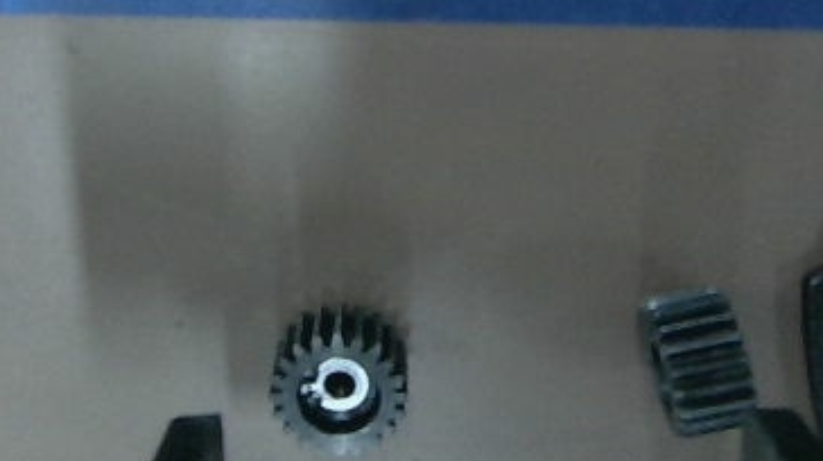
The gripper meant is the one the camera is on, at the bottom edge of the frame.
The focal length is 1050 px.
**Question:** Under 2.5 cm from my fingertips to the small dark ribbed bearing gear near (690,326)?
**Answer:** No

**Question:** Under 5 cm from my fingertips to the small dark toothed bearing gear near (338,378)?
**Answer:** Yes

